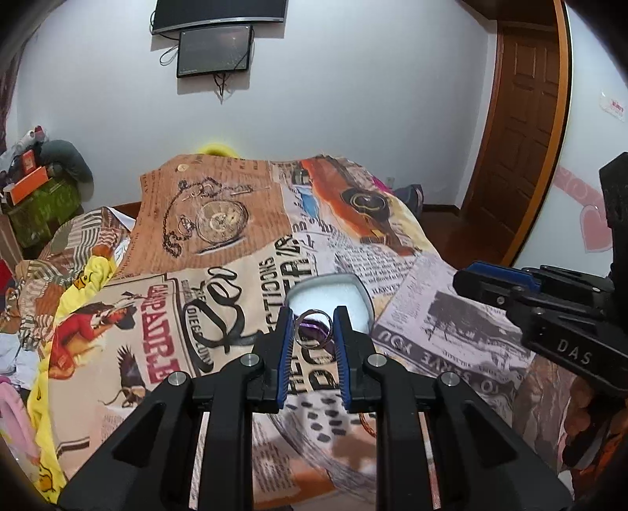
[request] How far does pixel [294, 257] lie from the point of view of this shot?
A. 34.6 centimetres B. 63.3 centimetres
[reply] A
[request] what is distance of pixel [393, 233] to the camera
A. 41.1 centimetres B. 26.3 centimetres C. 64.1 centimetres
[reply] C
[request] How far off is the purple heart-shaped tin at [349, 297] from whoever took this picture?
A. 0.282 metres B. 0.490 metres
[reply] A
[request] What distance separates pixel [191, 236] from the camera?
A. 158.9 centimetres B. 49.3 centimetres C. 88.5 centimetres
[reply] B
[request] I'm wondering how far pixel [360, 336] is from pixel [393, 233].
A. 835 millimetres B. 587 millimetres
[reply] B
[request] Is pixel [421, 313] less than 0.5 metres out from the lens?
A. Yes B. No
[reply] A
